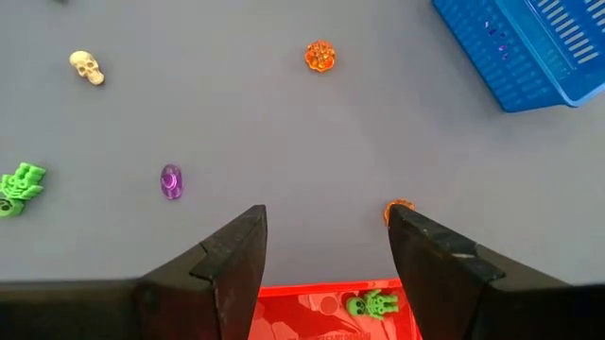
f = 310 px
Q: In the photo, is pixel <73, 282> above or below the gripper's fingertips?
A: below
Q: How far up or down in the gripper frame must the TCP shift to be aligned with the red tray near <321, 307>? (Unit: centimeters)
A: 10.7 cm down
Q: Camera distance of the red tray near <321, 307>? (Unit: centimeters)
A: 21.0 cm
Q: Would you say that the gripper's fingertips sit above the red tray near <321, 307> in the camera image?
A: yes
